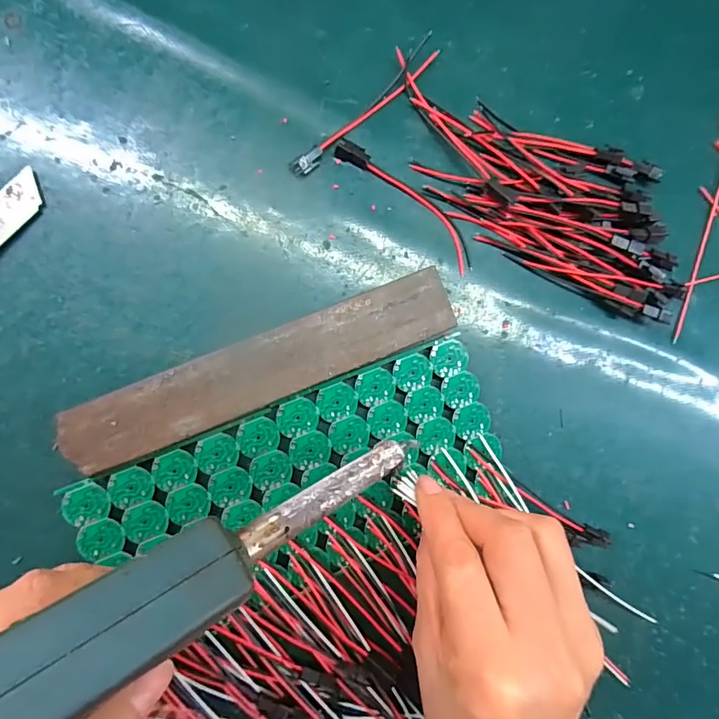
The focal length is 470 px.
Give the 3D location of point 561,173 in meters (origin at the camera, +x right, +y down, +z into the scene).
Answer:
(0.114, -0.105, 0.266)

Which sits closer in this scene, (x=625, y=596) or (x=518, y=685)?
(x=518, y=685)

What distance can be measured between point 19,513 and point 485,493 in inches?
9.42

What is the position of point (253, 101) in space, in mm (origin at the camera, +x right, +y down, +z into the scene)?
(-56, -136, 248)

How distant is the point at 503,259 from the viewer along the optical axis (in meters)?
0.27

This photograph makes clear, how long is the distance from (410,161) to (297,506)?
0.631 ft

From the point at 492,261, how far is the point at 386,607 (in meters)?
0.20

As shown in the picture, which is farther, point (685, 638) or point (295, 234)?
point (685, 638)

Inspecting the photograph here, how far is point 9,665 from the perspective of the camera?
0.11 m

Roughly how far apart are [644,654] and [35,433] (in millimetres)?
362

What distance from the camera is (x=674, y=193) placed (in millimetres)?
282

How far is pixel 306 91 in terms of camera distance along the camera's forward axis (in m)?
0.25

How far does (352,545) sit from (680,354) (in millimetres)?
227

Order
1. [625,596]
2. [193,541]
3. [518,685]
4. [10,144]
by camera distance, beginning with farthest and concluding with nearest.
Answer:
1. [625,596]
2. [10,144]
3. [518,685]
4. [193,541]

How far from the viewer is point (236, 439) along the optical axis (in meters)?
0.24

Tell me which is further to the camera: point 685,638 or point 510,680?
point 685,638

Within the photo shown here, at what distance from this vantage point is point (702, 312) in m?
0.29

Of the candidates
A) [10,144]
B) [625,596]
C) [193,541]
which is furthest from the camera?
[625,596]

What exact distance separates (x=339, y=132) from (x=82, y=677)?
0.25 metres

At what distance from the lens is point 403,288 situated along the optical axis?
0.25 m

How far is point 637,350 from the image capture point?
0.28 meters

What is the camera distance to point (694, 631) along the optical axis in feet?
0.94

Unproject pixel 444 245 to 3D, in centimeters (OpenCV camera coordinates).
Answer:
(4.8, -6.4, 26.4)
